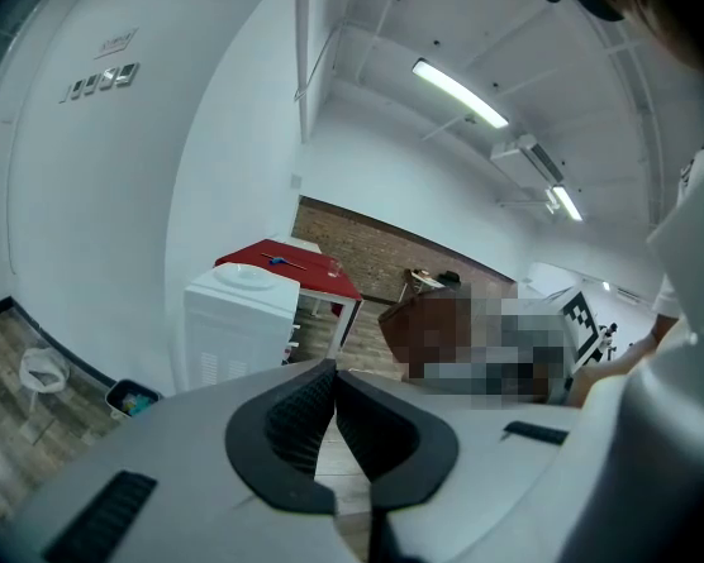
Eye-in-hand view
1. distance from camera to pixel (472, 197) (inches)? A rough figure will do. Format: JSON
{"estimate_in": 128}
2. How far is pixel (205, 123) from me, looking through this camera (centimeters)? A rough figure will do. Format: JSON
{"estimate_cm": 38}
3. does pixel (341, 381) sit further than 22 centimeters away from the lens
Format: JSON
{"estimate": false}
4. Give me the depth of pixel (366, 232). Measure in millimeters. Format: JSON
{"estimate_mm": 3097}
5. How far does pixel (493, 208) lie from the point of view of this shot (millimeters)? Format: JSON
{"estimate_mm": 3420}
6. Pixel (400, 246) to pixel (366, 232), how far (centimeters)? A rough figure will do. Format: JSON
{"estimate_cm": 68}
